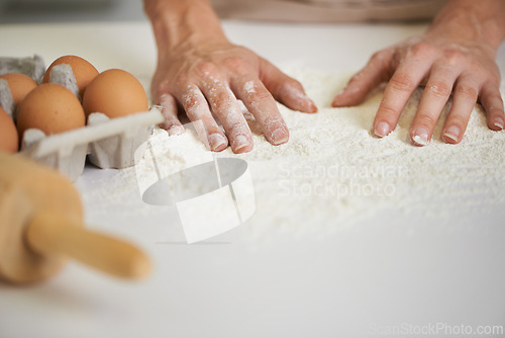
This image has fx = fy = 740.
The depth of the wooden handle is 412 millimetres.
As for the egg carton and the point at (466, 57), the farther away is the point at (466, 57).
The 3D distance between the brown egg near (49, 110) and the wooden handle near (85, 246) comes to 137 millimetres.
Depth-wise, of the point at (132, 92) and the point at (92, 289), the nearer is the point at (92, 289).
From the lens, the brown egg near (49, 110) is about 511 millimetres away.
Straight-line distance, the egg carton near (93, 143) to the point at (311, 164): 168 millimetres.
The actual distance between the point at (466, 57) and the point at (92, 289) is close to 420 millimetres.
The distance between the lens and the point at (311, 164) is 582 millimetres.
